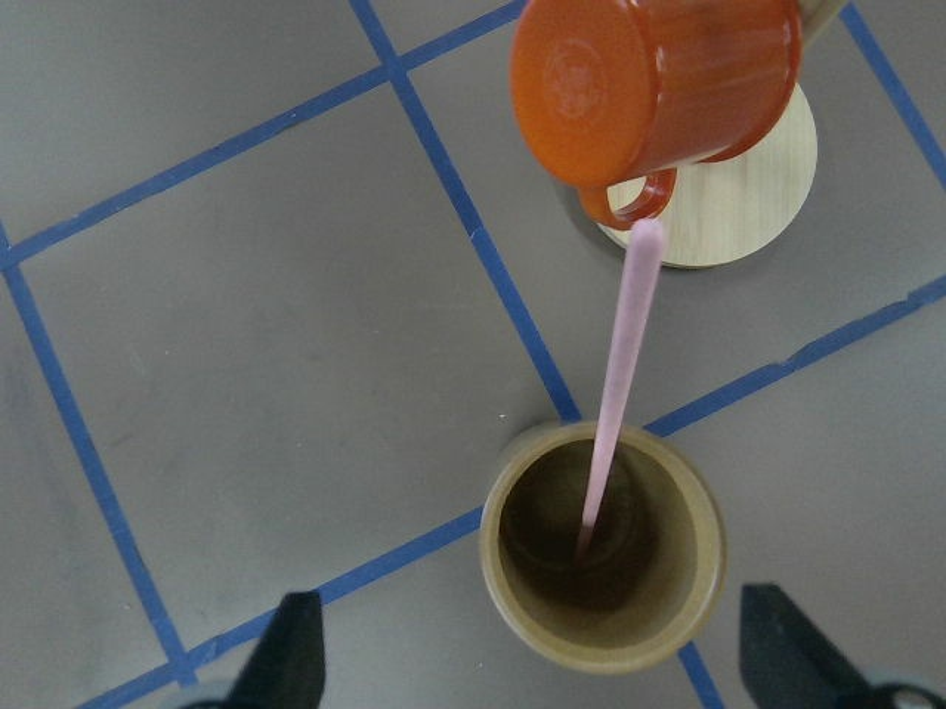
Does the chopstick near (621, 368) sit on the left-hand side of the gripper in this picture? Answer yes or no.
no
From the wrist camera, does the orange mug near (652, 73) show up left or right of the gripper?
right
How far ahead of your fingertips is the orange mug near (652, 73), counting only the way the gripper faces? Say it as you would aloud.
five centimetres
Is the chopstick near (621, 368) beyond where the jaws end up after a 6 centimetres advance along their pointing direction? Answer yes or no.
no
How much higher or lower than the tool line is the chopstick near (621, 368), as seen by the wrist camera? Say it as you would aloud.
up: five centimetres
